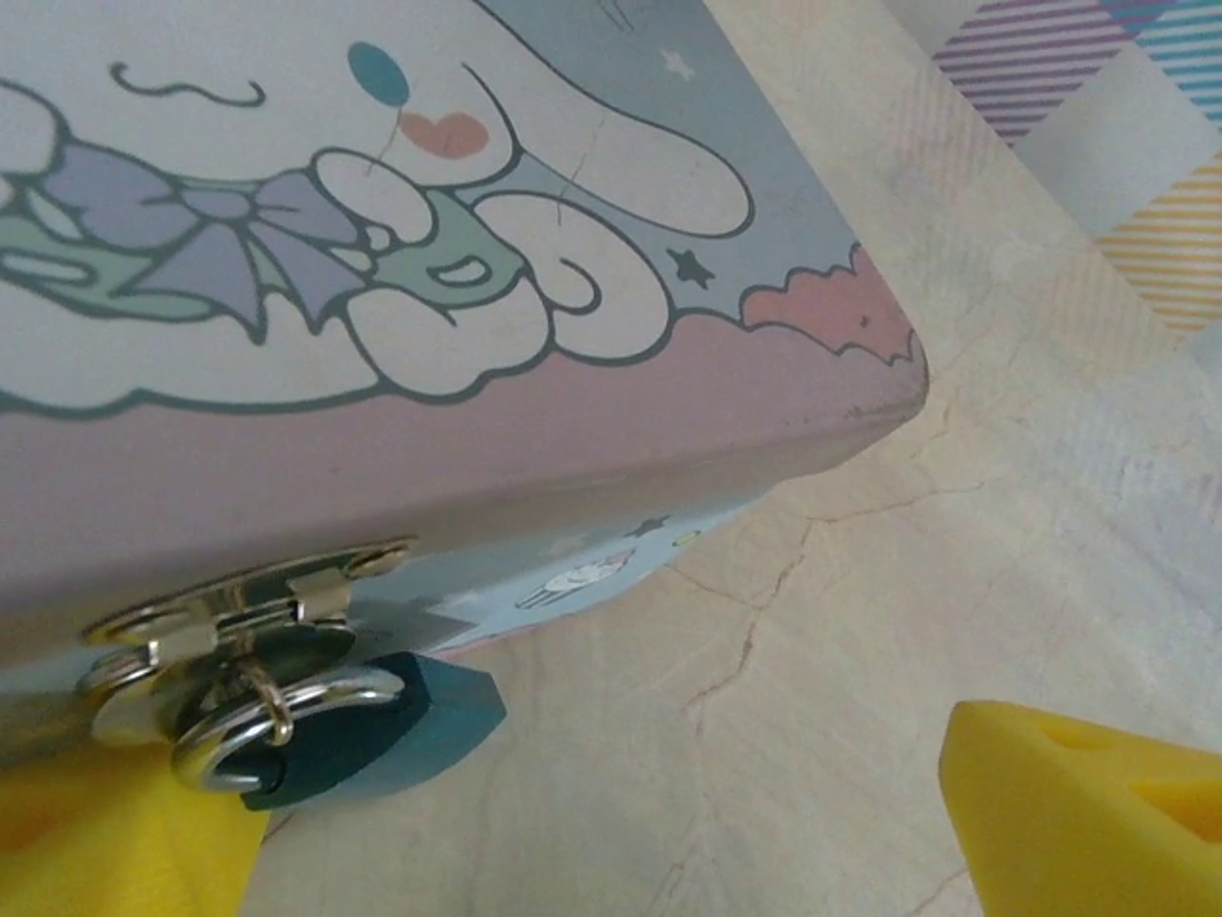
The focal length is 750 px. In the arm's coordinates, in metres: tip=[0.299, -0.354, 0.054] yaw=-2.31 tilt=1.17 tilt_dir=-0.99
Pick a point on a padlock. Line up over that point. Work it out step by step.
Padlock: pixel (384, 734)
Where the gripper would land: (494, 802)
Gap right in the picture ≈ -0.028 m
Gap up in the picture ≈ -0.003 m
Picture right, in the arm's axes = (cos(yaw), sin(yaw)) = (cos(-2.31), sin(-2.31)) = (-0.674, -0.739)
Picture up, in the arm's axes = (-sin(yaw), cos(yaw)) = (0.739, -0.674)
Move = gap right * picture right + gap up * picture up = -0.028 * (-0.674, -0.739) + (-0.003) * (0.739, -0.674) = (0.017, 0.023) m
New position = tip + move = (0.299, -0.354) + (0.017, 0.023) = (0.316, -0.331) m
Distance to move = sqrt(0.017^2 + 0.023^2) = 0.029 m
Lined up before the move (within 0.02 m)? 0.029 >= 0.02, so no
